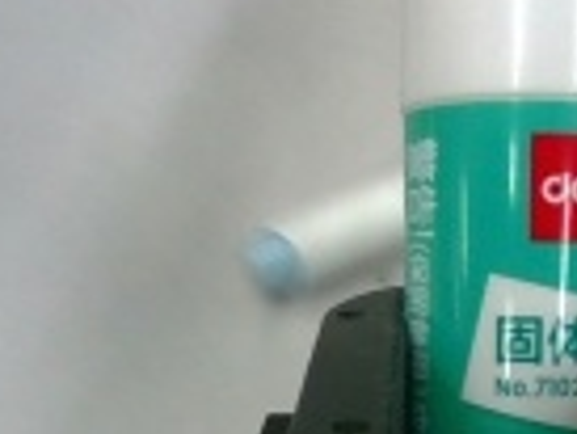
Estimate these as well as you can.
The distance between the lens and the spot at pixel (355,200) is 16 cm.
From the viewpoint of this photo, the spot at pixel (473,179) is 7 cm away.
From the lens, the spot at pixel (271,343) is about 16 cm away.
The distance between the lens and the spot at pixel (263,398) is 16 cm.
